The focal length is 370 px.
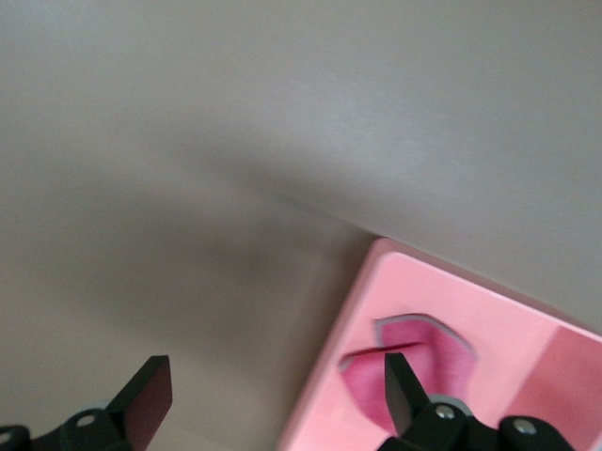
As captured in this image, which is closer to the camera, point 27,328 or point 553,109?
point 553,109

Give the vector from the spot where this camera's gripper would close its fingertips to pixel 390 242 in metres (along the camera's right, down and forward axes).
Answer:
(0.101, -0.043, 0.210)

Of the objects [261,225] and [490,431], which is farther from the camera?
[261,225]

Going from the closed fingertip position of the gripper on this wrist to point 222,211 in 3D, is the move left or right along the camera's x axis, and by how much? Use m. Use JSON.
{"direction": "left", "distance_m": 0.079}

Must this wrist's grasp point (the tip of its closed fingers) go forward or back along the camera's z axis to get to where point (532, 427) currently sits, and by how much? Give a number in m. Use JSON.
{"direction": "back", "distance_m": 0.071}

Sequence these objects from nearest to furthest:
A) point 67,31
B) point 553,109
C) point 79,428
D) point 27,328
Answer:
point 79,428 → point 553,109 → point 67,31 → point 27,328

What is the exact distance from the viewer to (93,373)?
46.3 cm

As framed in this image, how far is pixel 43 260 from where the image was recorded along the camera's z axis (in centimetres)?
43.8

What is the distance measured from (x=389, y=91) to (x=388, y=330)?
0.852 feet

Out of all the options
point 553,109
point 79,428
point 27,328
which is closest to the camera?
point 79,428

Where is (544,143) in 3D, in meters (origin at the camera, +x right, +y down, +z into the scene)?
(0.242, -0.084, 0.363)

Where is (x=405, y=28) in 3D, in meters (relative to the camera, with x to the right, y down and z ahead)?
(0.100, -0.195, 0.354)

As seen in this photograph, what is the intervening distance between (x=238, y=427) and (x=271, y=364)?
0.10 m

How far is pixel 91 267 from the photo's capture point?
434mm

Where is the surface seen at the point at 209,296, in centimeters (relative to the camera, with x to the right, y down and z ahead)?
(-11.1, 8.2, 42.8)

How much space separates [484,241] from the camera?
38.7 centimetres

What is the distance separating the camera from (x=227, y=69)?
37.6 cm

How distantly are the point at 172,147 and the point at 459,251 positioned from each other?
33.2 cm

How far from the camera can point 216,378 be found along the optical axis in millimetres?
449

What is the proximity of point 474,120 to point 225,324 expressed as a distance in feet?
1.16

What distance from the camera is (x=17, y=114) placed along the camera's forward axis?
40.6cm

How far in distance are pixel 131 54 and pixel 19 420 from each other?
49.7 centimetres

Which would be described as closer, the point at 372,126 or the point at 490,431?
the point at 490,431

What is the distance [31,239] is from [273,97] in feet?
1.10

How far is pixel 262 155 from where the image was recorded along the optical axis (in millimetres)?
391

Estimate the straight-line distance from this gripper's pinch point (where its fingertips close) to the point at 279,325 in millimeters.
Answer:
269

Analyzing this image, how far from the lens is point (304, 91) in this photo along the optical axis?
1.227 feet
